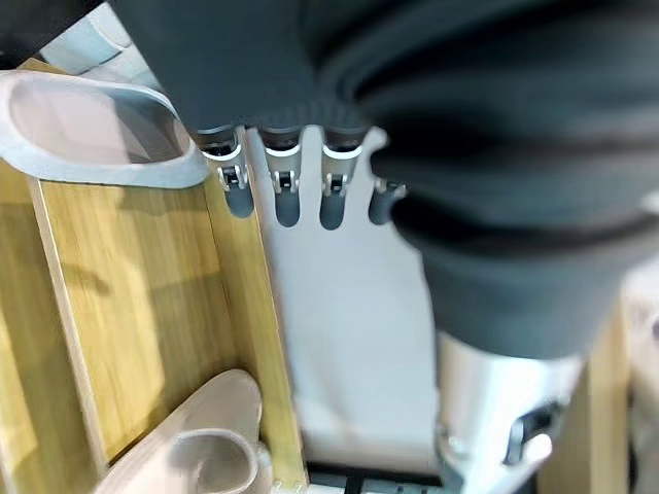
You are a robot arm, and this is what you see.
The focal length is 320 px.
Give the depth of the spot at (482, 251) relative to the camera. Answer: About 6.2 centimeters
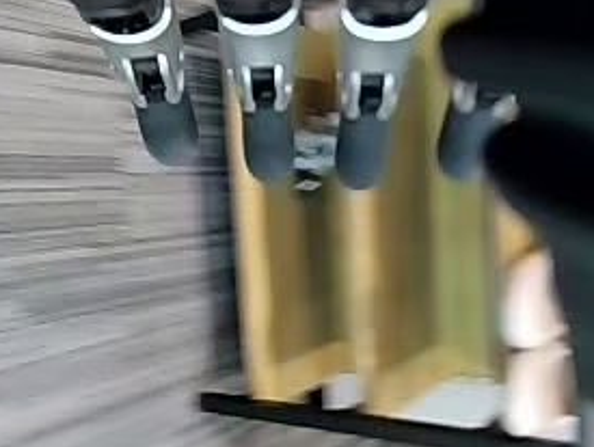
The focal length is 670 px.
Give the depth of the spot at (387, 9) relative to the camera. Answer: About 12.9 centimeters
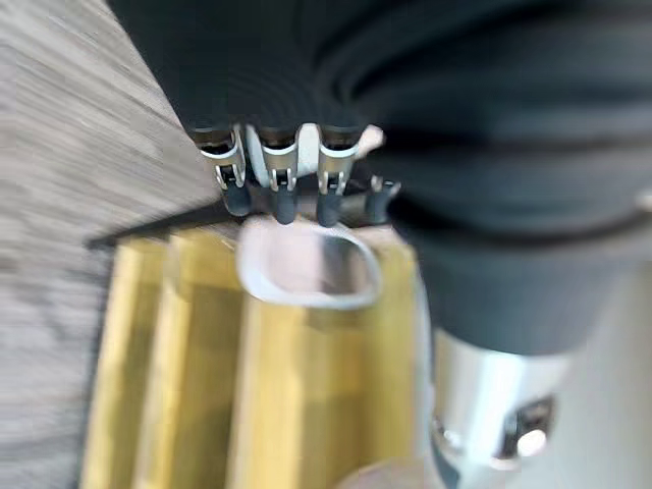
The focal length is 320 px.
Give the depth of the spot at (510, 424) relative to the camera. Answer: About 9.0 centimeters
